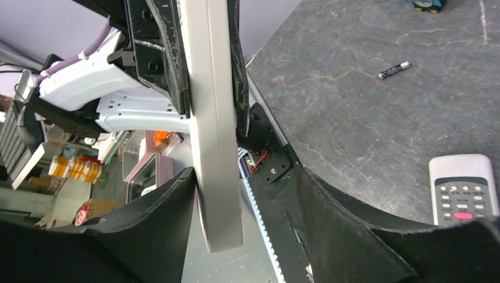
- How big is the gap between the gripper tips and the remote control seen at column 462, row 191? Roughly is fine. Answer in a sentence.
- The straight-line distance between the gripper tips and the remote control seen at column 462, row 191 is 264 mm.
